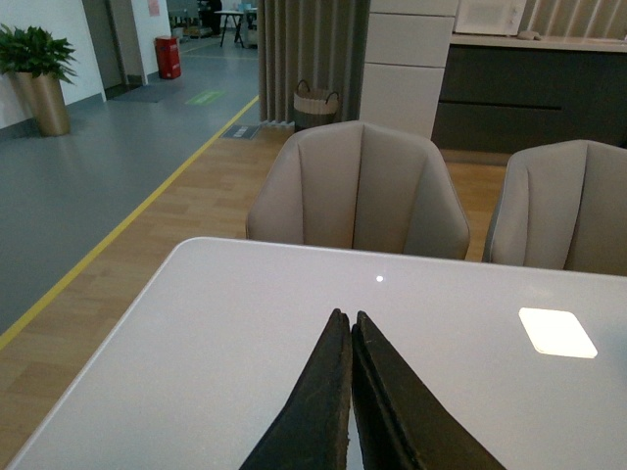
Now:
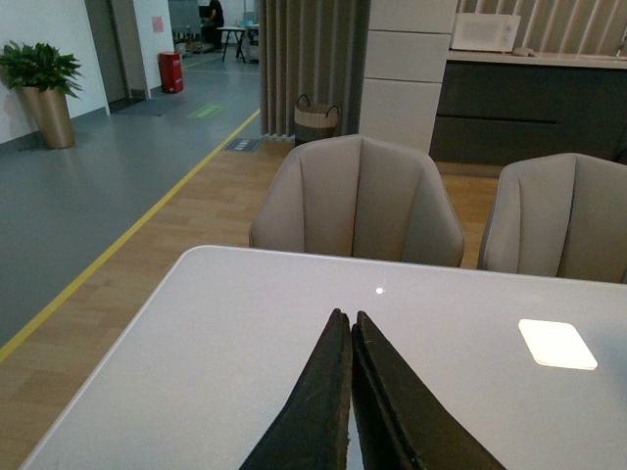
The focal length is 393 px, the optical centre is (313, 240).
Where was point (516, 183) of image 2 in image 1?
[525, 172]
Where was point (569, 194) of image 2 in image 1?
[579, 183]
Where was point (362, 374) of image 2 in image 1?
on the gripper
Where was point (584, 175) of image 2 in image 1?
[595, 163]
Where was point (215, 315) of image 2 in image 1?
[209, 310]
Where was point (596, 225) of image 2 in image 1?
[606, 216]
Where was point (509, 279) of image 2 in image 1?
[516, 272]
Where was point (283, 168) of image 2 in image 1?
[281, 156]
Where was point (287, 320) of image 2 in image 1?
[285, 316]
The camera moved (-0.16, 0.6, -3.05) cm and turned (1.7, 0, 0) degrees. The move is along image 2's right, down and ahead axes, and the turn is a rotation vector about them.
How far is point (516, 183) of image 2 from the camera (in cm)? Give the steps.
Match in image 1: (525, 172)
Lens distortion: small
With the camera's turn undone = (525, 172) rotated by (-1.7, 0, 0) degrees = (524, 184)
Shift in x = 524 - 516 = 8 px, too small to triangulate
Depth ≈ 85.1 cm
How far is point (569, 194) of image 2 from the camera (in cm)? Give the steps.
Match in image 1: (579, 183)
Lens distortion: small
With the camera's turn undone = (579, 183) rotated by (-1.7, 0, 0) degrees = (578, 195)
Shift in x = 578 - 569 = 9 px, too small to triangulate
Depth ≈ 86.4 cm
